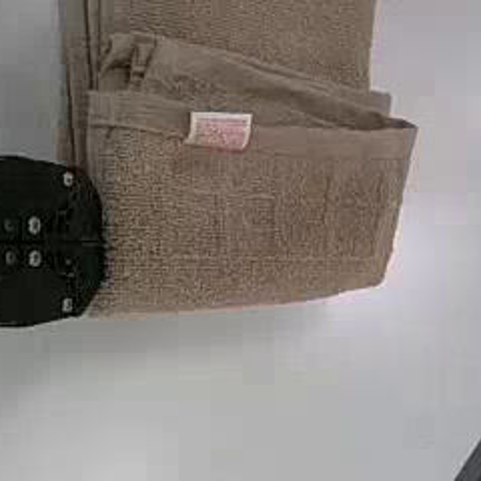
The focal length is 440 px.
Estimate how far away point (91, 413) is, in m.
0.220
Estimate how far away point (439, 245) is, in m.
0.352
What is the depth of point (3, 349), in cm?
19.8
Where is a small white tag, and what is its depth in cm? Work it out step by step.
Location: (219, 131)
Edge pixels: (192, 128), (250, 133)
Apparent span = √((250 - 192)² + (133 - 128)²) = 58 px
Physical span ≈ 2.6 cm
Distance = focal length · physical span / apparent span = 440 · 2.6 / 58 = 19.7 cm
